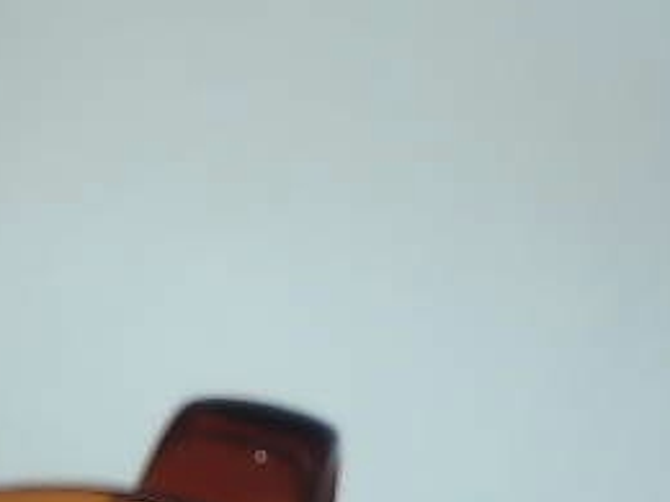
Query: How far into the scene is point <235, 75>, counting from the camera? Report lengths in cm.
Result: 29.0 centimeters.
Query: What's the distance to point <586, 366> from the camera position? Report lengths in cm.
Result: 22.6 centimeters.
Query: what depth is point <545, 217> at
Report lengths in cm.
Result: 25.4 centimeters.
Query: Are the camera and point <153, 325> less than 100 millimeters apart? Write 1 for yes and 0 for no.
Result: 0
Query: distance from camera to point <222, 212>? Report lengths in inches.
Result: 10.1 inches.
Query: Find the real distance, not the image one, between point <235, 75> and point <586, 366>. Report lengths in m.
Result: 0.116 meters.
